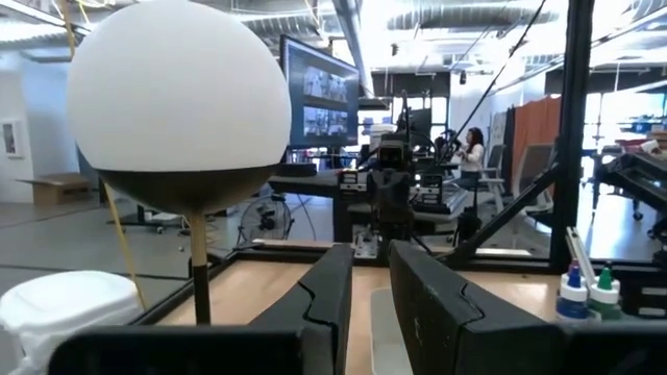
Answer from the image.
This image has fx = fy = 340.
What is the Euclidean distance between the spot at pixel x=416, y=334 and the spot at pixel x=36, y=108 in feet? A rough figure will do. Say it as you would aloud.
twenty-two feet
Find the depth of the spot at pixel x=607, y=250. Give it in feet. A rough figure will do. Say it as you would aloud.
ten feet
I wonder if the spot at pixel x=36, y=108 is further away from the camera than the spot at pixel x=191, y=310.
yes
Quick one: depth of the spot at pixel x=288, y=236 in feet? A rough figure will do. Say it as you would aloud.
eleven feet
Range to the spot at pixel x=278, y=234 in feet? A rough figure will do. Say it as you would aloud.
eleven feet
